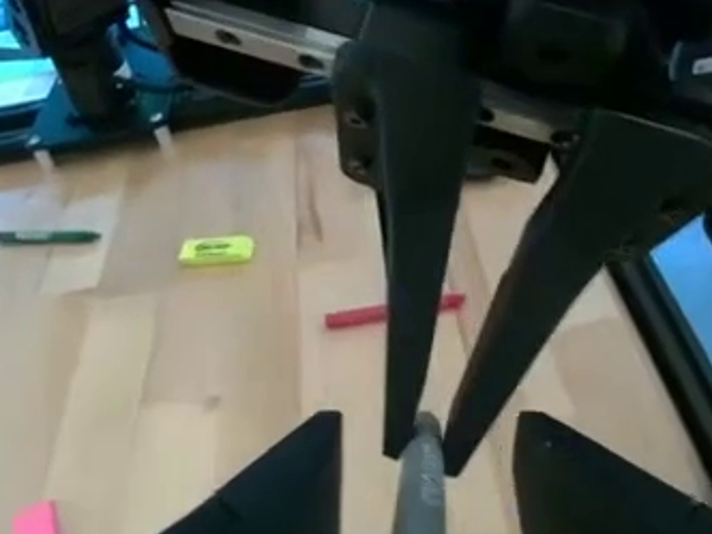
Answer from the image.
Operator: Should the jaws be shifted right to match up with the pink eraser?
Robot: No
Operator: I need the approach-axis distance from the fingertips to the pink eraser. Give it in cm.
Robot: 20.0 centimetres
Operator: I'm the arm. In my wrist camera, how far is the pink eraser above or below where I'm pointing (cm)?
Robot: Down by 15.7 centimetres
